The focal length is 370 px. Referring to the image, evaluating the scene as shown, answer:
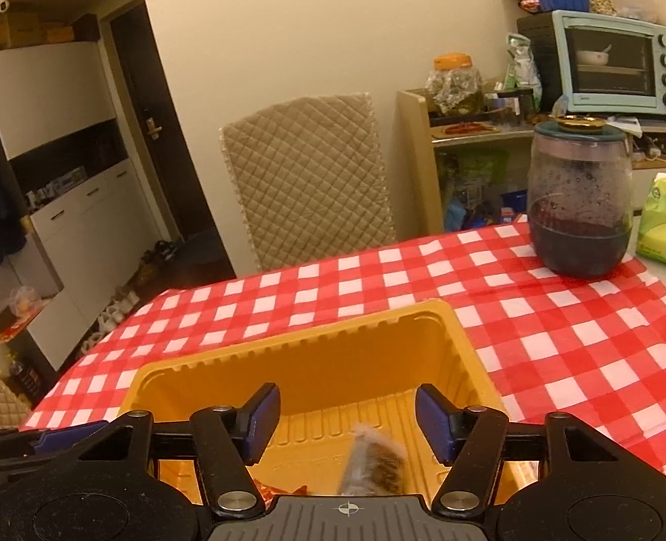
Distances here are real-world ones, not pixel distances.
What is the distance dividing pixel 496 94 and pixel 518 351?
2.577ft

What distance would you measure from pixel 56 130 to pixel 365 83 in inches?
82.59

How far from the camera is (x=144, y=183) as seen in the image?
9.222ft

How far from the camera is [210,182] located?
1306 millimetres

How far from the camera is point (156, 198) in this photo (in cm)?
289.4

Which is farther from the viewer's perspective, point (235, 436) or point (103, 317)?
point (103, 317)

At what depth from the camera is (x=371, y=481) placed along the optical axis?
0.200 metres

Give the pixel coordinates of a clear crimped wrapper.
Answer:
[374, 462]

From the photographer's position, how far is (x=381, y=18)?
1009 millimetres

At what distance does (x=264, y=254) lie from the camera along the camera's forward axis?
3.728ft

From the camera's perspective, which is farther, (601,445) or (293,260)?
(293,260)

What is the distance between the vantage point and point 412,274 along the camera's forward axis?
0.447 metres

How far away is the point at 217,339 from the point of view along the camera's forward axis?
1.386 feet

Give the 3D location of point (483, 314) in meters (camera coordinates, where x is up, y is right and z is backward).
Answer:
(-0.042, 0.146, -0.348)

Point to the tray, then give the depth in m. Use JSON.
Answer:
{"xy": [297, 355], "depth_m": 0.289}

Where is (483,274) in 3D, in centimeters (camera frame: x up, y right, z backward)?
(-0.3, 17.0, -40.9)

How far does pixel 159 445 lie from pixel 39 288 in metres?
2.435

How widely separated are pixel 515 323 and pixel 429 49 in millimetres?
1058
